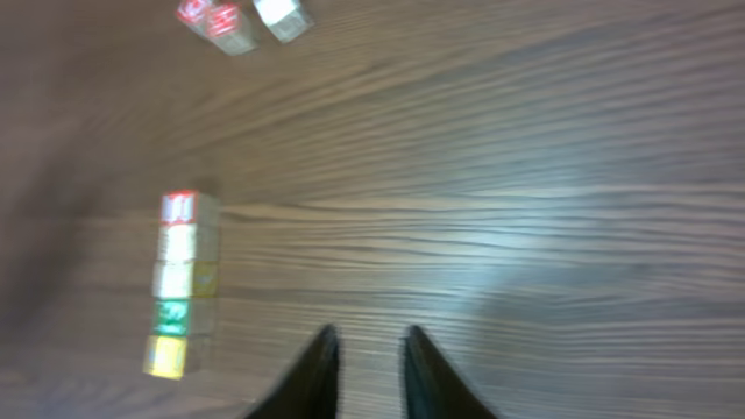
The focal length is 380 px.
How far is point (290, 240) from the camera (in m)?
0.318
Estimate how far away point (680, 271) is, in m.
0.226
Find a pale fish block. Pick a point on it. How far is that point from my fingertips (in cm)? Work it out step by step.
Where the fingertips would meet: pixel (368, 346), depth ≈ 9.5 cm
Pale fish block: pixel (177, 355), depth ≈ 29.9 cm
Ahead = object depth − fingertip depth = 29.9 − 9.5 = 20.4 cm
Right of the fingertips ≈ -15.3 cm
Down from the fingertips ≈ 8.3 cm
Total distance = √(ahead² + right² + down²) = √(20.4² + (-15.3)² + 8.3²) = 26.8 cm
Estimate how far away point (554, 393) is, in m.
0.236
